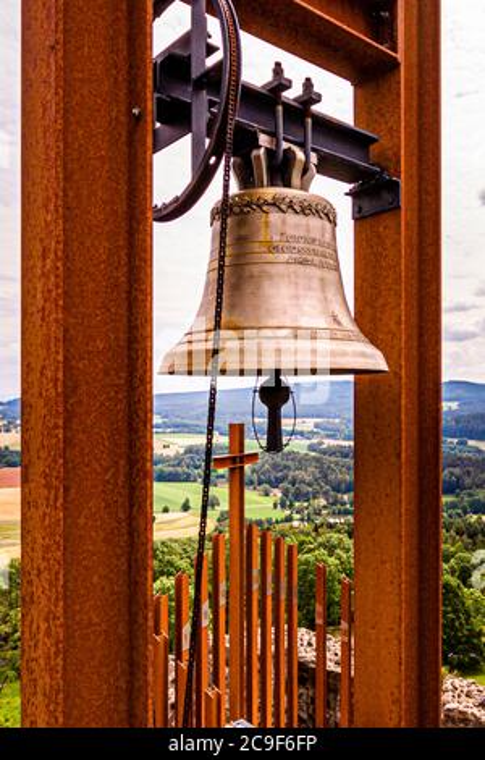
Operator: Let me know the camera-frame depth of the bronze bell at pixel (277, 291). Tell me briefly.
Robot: 2.34 m or so.
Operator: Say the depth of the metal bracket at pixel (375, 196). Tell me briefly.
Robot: Somewhere near 2.80 m.
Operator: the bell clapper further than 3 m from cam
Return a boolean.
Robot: false
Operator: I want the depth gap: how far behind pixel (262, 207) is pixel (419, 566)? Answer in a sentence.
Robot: That's about 0.43 m.
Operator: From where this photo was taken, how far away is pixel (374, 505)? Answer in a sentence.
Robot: I'd say 2.78 m.
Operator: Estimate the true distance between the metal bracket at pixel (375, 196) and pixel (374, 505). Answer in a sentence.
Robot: My estimate is 0.90 m.
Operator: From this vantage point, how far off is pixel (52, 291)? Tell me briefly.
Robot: Somewhere near 1.82 m.
